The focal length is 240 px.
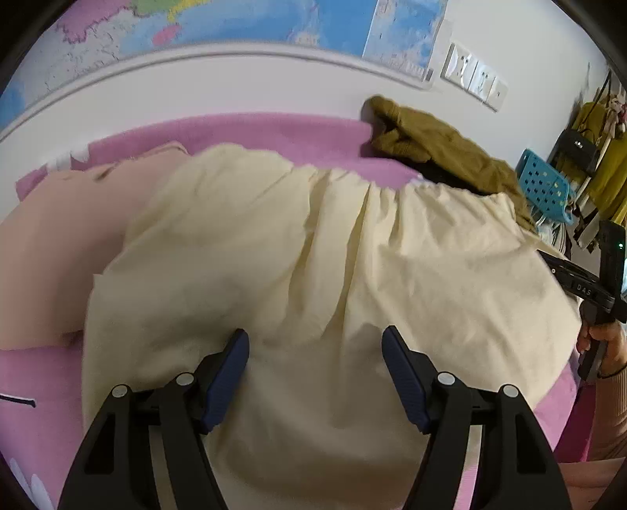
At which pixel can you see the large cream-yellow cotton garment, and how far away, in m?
[313, 243], 0.144 m

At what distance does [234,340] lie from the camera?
9.6cm

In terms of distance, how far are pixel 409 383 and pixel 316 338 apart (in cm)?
5.5

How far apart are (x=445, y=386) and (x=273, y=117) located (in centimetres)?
35.9

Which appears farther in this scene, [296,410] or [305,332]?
[305,332]

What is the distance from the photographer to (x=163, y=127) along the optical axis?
0.791 ft

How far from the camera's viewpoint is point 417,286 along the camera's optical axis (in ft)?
0.462

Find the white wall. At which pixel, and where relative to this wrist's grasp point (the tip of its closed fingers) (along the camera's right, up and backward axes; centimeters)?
(234, 86), offset (-10.4, 27.7, -11.6)

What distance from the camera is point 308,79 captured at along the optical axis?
0.271 metres

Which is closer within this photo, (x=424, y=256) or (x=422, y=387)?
(x=422, y=387)

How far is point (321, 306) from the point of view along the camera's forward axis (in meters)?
0.126

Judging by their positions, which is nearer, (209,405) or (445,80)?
(209,405)

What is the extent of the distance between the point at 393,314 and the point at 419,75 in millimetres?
427

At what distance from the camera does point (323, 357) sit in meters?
0.113

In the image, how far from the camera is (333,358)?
112 mm

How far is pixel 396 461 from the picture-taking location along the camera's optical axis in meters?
0.077

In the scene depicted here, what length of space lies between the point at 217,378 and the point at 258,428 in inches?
1.36

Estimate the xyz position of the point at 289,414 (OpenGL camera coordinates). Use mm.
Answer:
(-10, -63, -92)

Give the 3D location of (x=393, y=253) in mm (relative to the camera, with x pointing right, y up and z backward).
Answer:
(54, 10, -156)

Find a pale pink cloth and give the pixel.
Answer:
(50,251)
